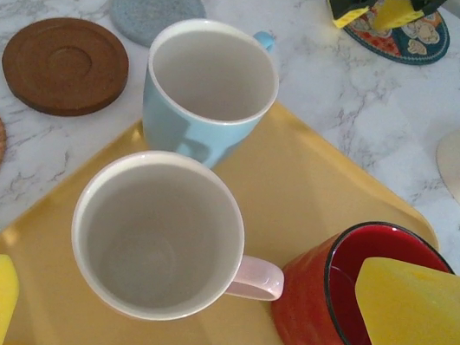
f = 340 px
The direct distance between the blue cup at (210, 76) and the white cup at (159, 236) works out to 12.6 cm.
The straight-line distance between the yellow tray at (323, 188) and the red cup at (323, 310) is 15.1 cm.
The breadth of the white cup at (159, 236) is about 8.0 cm.
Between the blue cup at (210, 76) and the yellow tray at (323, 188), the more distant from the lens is the yellow tray.
